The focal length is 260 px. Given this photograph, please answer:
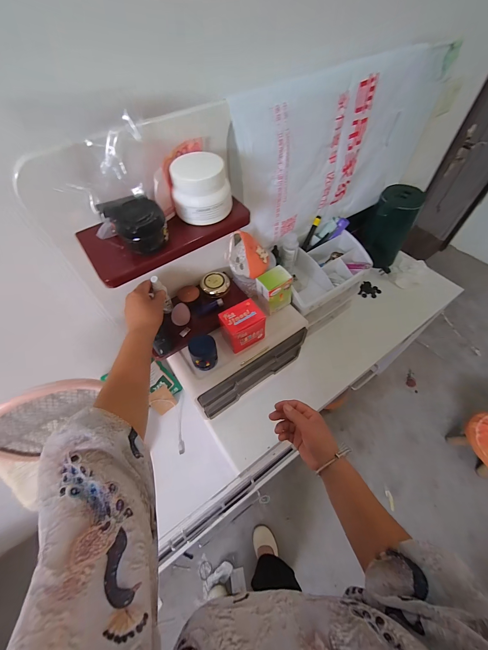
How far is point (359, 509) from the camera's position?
385 millimetres

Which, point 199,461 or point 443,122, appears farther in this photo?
point 443,122

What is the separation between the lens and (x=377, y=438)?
4.152 ft

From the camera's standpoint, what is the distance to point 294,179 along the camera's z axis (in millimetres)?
565

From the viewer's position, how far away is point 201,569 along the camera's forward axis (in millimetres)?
1064

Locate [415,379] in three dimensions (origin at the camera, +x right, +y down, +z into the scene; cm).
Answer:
(96.1, 30.4, 145.7)

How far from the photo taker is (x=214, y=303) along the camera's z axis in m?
0.617

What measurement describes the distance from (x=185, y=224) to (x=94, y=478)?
0.361 metres

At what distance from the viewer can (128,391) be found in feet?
1.231

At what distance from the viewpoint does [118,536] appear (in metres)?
0.223

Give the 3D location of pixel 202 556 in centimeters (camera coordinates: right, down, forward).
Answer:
(-17.5, 96.5, 108.2)

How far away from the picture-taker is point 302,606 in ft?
0.873

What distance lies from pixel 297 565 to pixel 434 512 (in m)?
0.620

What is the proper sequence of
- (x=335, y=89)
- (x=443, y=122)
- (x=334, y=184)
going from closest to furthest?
(x=335, y=89) → (x=334, y=184) → (x=443, y=122)

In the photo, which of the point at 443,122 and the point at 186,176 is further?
the point at 443,122

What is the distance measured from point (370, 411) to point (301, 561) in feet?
2.366

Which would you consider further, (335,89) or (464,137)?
(464,137)

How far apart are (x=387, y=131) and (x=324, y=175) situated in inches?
10.00

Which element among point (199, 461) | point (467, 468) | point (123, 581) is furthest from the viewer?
point (467, 468)

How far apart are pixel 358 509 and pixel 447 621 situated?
13.7 centimetres

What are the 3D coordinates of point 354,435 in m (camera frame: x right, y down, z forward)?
(0.567, 0.569, 1.334)

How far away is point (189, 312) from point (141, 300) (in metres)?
0.131

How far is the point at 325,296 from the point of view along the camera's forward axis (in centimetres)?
68.9
